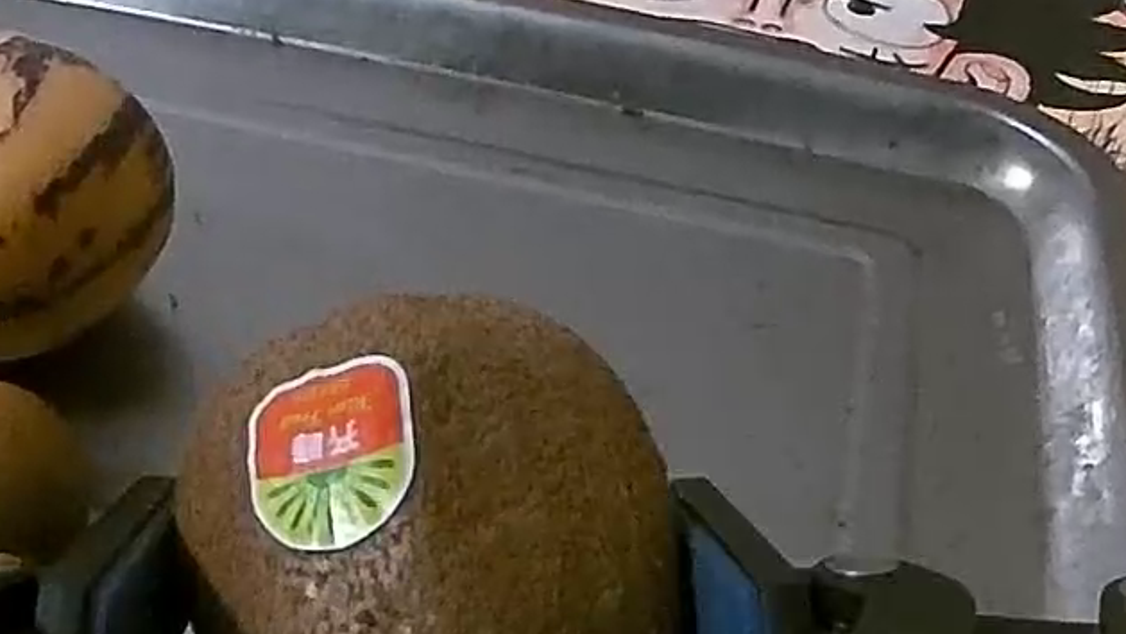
Query: With col = int(2 * x / width), which index would the striped tan melon @ [9, 197] get, column 0 or column 1?
Result: Column 0.
Query: If the gripper were lined up over the red-green sticker @ [333, 455] but meant to reach the striped tan melon @ [9, 197], which way should it shift in the image, left or right?
Result: Left.
Query: If someone denied that the red-green sticker @ [333, 455] is nearer the camera than the striped tan melon @ [9, 197], would they be wrong or right?
Result: Wrong.
